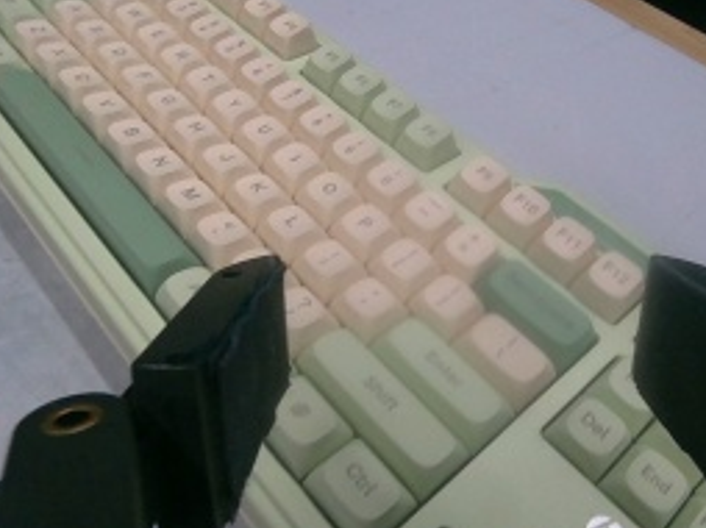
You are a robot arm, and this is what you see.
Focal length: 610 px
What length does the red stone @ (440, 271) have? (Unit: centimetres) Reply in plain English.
This photo doesn't show any red stone.
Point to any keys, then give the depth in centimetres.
(426, 365), 16.5 cm
